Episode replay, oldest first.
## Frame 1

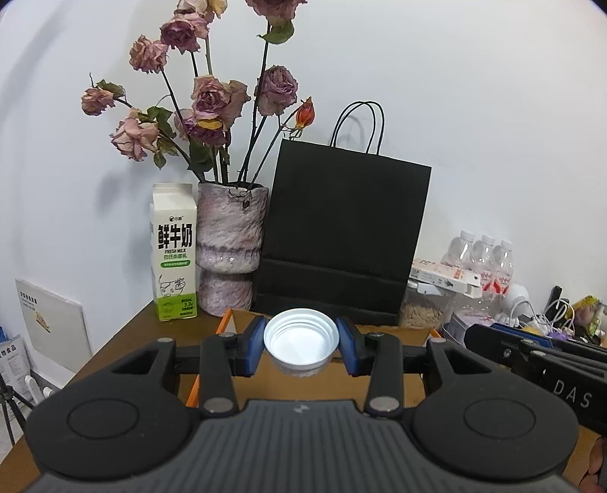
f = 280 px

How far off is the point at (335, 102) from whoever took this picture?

It's roughly 496 mm from the lens.

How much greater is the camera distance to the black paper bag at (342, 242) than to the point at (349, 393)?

The black paper bag at (342, 242) is farther by 106 mm.

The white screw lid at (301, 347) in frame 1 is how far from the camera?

126 mm or so.

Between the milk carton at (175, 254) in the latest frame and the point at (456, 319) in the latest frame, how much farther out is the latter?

74 mm, approximately.

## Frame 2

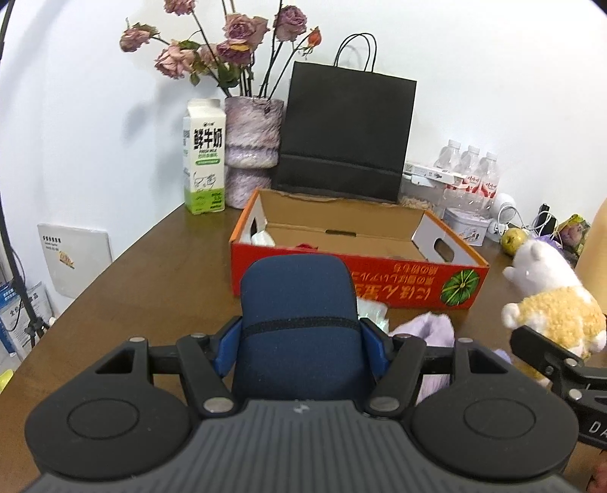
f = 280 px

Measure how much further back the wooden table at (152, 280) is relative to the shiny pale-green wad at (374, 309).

Roughly 88 mm farther from the camera.

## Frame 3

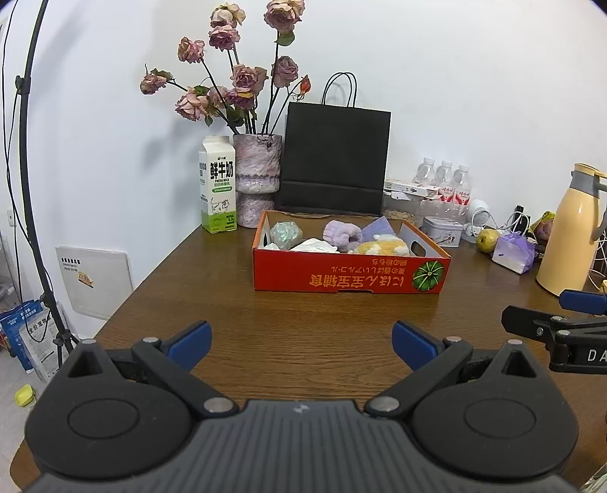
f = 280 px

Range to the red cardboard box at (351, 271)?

428 mm.

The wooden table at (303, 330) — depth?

The wooden table at (303, 330) sits about 357 mm away.

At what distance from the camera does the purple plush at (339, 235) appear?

Close to 532 mm.

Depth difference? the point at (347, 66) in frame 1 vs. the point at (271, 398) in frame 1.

Something like 149 mm.

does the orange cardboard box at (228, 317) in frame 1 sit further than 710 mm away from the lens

no

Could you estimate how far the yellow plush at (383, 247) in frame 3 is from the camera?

Roughly 473 mm.

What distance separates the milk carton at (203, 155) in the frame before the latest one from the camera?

Depth: 500 mm.

